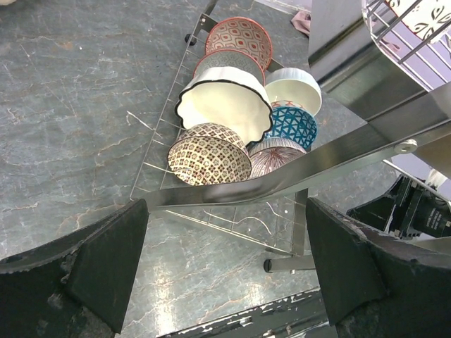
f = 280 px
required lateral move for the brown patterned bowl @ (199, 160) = Left.
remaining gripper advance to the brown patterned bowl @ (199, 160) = 19.8cm.
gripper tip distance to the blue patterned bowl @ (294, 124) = 33.9cm.
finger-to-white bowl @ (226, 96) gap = 27.6cm.
